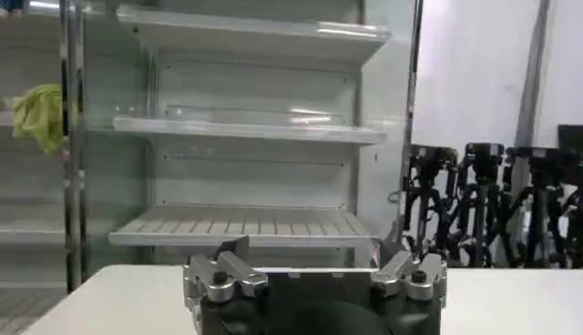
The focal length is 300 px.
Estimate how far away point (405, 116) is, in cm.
91.7
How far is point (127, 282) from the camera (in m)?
0.545
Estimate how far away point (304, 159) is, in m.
1.370
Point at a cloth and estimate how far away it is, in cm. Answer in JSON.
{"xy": [37, 107], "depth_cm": 87.9}
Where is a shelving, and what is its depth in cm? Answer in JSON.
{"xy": [177, 226], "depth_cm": 107.2}
